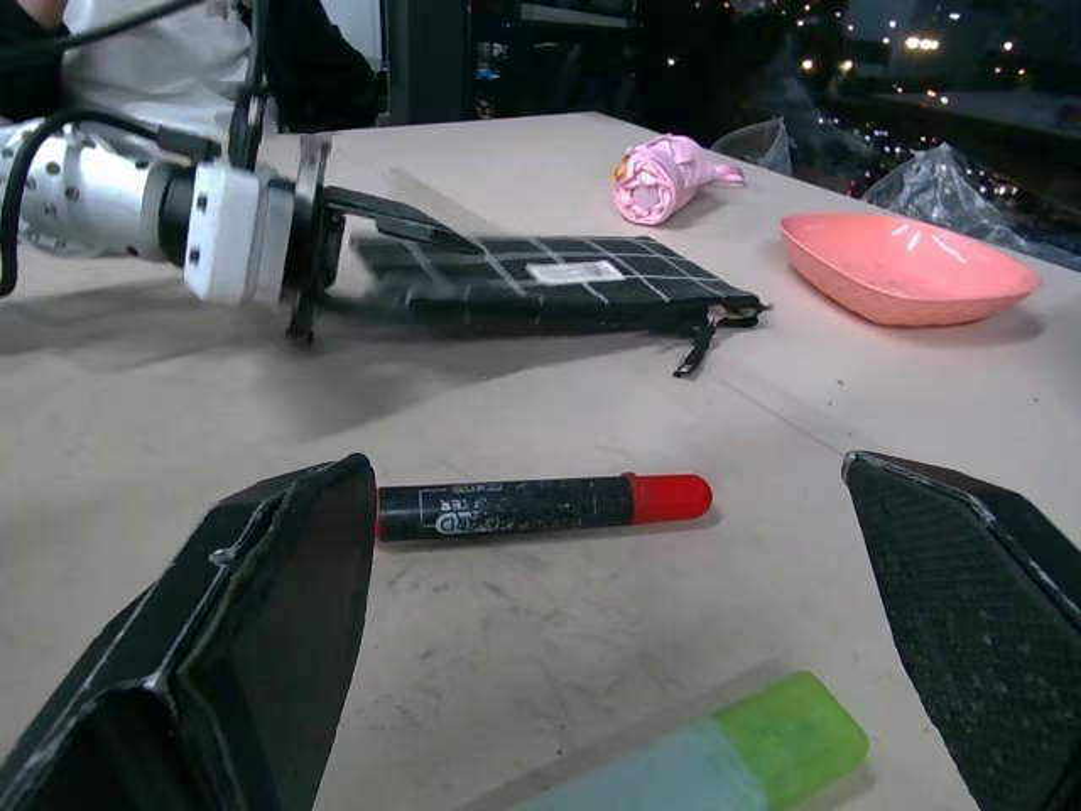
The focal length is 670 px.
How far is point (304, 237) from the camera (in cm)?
27.1
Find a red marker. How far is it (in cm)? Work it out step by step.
Location: (546, 506)
Edge pixels: (543, 480), (546, 530)
Size in the image = √((546 - 543)² + (530 - 480)²) = 50 px
Real size ≈ 1.8 cm
Depth = focal length × real size / size in the image = 670 × 1.8 / 50 = 24.1 cm
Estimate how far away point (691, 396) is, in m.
0.320
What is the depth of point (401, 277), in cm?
33.8
